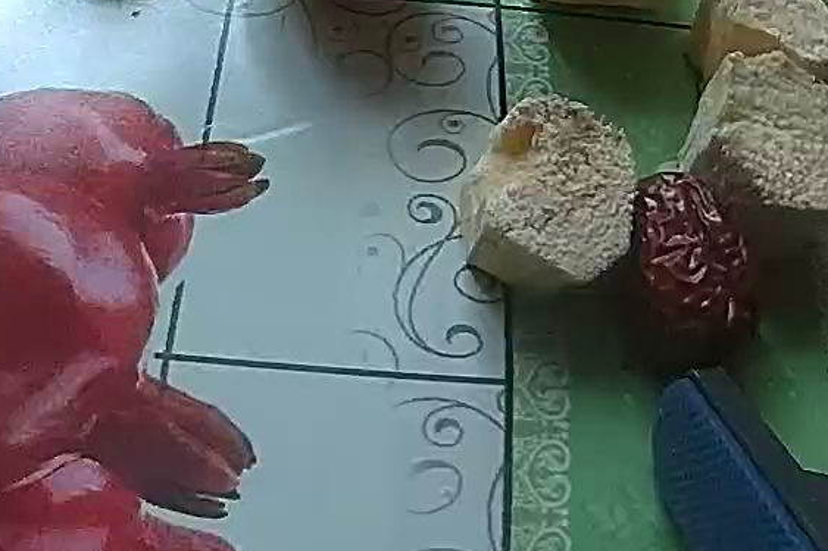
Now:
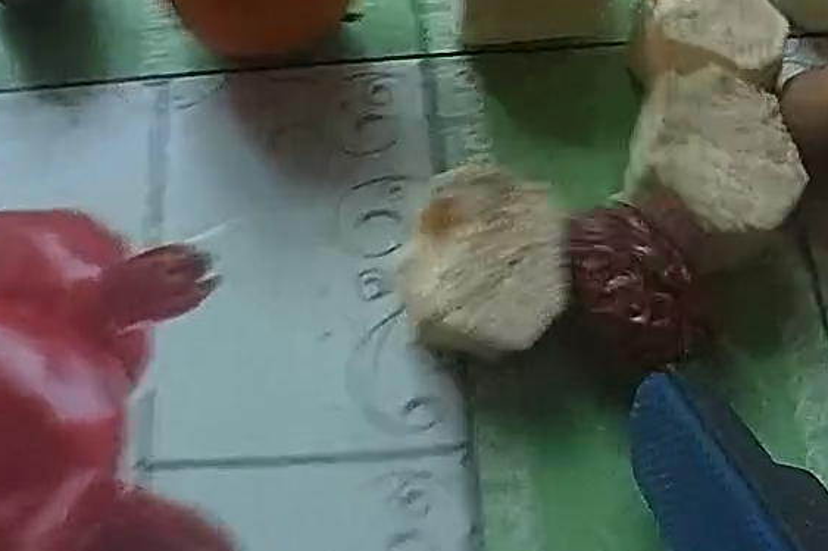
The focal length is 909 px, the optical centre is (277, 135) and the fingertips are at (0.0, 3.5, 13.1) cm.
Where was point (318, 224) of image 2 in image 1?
[374, 144]
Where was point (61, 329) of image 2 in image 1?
[94, 210]
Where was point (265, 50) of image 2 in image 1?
out of view
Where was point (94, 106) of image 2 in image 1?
[158, 4]
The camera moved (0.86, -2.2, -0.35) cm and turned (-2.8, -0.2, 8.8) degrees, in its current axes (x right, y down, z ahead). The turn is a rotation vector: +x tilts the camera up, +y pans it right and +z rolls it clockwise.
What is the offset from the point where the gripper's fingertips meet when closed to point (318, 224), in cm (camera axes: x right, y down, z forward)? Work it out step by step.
In image 1: (374, 144)
Lens distortion: small
With the camera's turn undone = (374, 144) rotated by (2.8, 0.2, -8.8) degrees = (374, 85)
Disparity in y = 85 - 224 = -139 px
Pixels from centre = 85 - 135 = -50 px
Depth = (focal length * move down - pixels from centre * move ahead) / disparity = (909 * (-2.2) - (-50) * (-0.35)) / (-139) = (-1999.8 - 17.5) / (-139) = -2017.3 / (-139) = 14.5 cm
Right of the camera = (x - centre x) * depth / focal length = (318 - 277) * 14.5 / 909 = 0.7 cm
Down from the camera = (y - centre y) * depth / focal length = (224 - 135) * 14.5 / 909 = 1.4 cm
From the fingertips = (right, down, depth) - fingertips = (0.7, 1.4, 14.5) - (0.0, 3.5, 13.1) = (0.7, -2.1, 1.4) cm
Between the fingers? no
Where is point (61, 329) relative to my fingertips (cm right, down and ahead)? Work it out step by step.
In image 1: (94, 210)
Lens distortion: small
With the camera's turn undone = (94, 210) rotated by (2.8, 0.2, -8.8) degrees = (108, 192)
Disparity in y = 192 - 329 = -137 px
Pixels from centre = 192 - 135 = 57 px
Depth = (focal length * move down - pixels from centre * move ahead) / disparity = (909 * (-2.2) - 57 * (-0.35)) / (-137) = (-1999.8 - (-19.95)) / (-137) = -1979.85 / (-137) = 14.5 cm
Right of the camera ≈ -3.6 cm
Down from the camera ≈ 3.2 cm
From the fingertips = (right, down, depth) - fingertips = (-3.6, 3.2, 14.5) - (0.0, 3.5, 13.1) = (-3.6, -0.3, 1.4) cm
Between the fingers? no
